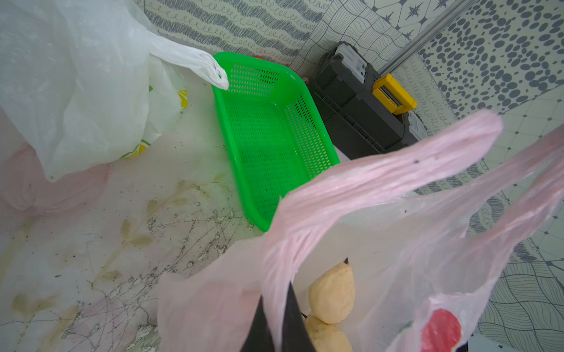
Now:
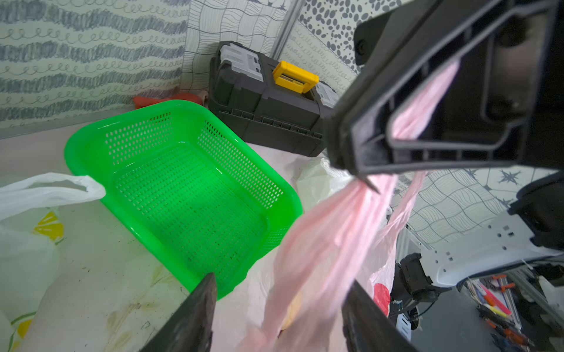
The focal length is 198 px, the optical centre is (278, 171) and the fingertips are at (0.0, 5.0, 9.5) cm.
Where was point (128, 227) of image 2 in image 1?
[224, 131]
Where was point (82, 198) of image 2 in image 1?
[216, 80]
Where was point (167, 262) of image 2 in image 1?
[239, 170]
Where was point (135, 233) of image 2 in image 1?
[227, 138]
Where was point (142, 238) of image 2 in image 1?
[231, 144]
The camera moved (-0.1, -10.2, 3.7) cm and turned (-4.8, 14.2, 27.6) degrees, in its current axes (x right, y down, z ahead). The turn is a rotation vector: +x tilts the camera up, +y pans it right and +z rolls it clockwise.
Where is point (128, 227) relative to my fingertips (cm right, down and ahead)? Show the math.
Same point in image 1: (224, 131)
Lens distortion: small, but non-square pixels can throw off triangulation
Depth ≈ 26.7 cm
Right of the camera ≈ -20.2 cm
Down from the camera ≈ 7.1 cm
Offset = (right, down, depth) − fingertips = (-20.2, 7.1, 26.7) − (0.0, 5.0, 9.5) = (-20.2, 2.1, 17.2) cm
If I closed now, would that point be between the fingertips? no
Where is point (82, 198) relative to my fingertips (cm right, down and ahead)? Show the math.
Same point in image 1: (216, 80)
Lens distortion: small, but non-square pixels can throw off triangulation
Depth ≈ 21.0 cm
Right of the camera ≈ -20.8 cm
Down from the camera ≈ 2.7 cm
Offset = (right, down, depth) − fingertips = (-20.8, 2.7, 21.0) − (0.0, 5.0, 9.5) = (-20.8, -2.3, 11.5) cm
If I closed now, would that point be between the fingertips? no
